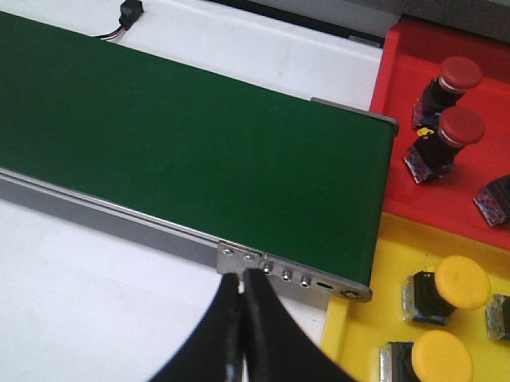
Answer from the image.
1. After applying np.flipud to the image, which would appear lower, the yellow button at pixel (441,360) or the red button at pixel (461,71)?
the red button
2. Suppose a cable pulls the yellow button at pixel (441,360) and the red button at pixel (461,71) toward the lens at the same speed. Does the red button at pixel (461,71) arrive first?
no
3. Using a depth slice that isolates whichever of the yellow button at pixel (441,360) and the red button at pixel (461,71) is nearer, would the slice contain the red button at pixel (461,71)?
no
